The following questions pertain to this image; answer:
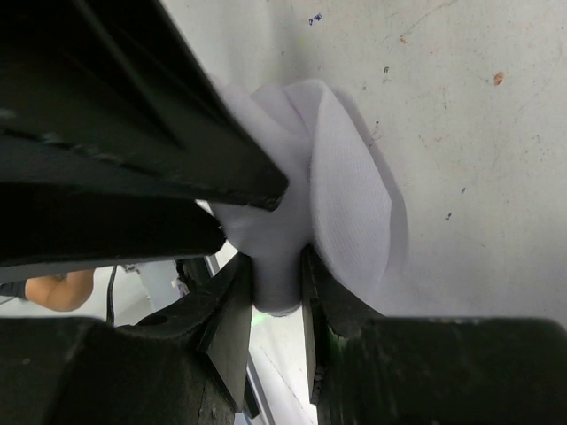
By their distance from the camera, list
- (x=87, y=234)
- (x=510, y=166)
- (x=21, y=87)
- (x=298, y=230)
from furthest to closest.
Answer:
1. (x=298, y=230)
2. (x=87, y=234)
3. (x=510, y=166)
4. (x=21, y=87)

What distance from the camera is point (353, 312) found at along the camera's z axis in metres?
0.079

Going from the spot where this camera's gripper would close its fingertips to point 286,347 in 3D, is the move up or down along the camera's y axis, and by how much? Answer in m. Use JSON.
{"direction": "down", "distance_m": 0.077}

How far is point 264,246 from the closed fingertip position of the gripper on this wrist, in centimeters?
2.2

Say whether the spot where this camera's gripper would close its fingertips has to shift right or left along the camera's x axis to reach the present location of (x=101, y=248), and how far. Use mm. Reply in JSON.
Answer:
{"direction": "left", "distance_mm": 53}

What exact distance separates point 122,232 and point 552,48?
12.3 centimetres

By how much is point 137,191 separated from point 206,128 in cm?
2.5

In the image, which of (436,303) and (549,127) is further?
(436,303)

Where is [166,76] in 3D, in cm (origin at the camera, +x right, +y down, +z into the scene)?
(-3.3, -3.6, 9.2)

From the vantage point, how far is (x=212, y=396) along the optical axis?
0.238 feet

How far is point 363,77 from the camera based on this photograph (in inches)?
4.28

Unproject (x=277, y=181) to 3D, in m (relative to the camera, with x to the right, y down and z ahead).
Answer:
(-0.004, -0.009, 0.109)

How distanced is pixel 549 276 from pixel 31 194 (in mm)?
144

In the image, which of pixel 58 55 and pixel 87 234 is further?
pixel 87 234

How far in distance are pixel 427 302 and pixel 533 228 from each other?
47mm

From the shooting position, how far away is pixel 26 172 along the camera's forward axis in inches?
2.55

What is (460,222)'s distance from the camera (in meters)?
0.100

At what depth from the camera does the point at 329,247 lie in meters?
0.112

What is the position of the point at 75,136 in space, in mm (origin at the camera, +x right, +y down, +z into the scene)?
(-40, -14, 64)

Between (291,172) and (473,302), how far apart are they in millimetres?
71

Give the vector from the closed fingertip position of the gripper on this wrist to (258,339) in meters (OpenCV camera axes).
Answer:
(-0.021, 0.088, 0.138)

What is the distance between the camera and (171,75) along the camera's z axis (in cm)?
9.3

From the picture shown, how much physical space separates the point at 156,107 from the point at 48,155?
0.027 meters

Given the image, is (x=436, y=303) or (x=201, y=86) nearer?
(x=201, y=86)

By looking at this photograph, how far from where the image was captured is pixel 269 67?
0.473ft

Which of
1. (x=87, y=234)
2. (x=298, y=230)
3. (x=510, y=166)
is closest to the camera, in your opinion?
(x=510, y=166)

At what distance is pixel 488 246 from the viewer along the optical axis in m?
0.096
